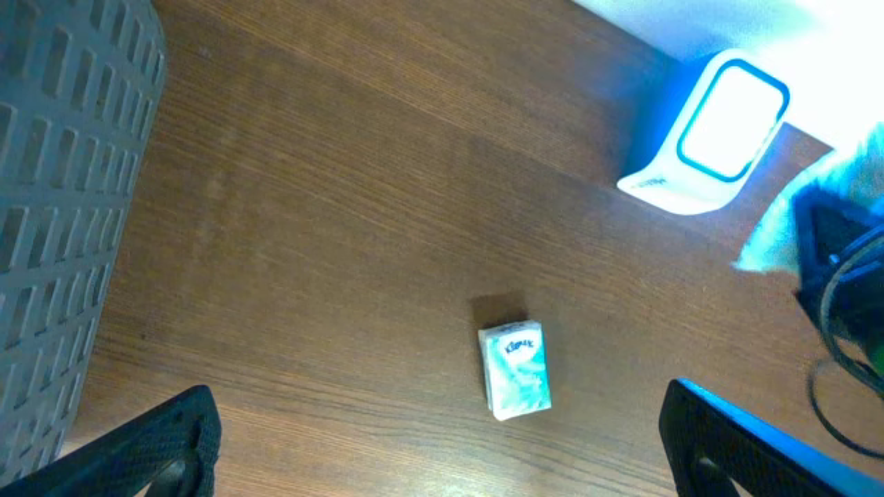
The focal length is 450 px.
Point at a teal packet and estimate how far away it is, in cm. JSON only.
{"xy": [511, 343], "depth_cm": 37.9}
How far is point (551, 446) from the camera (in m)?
0.426
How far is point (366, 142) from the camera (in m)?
0.374
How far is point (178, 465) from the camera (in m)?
0.084
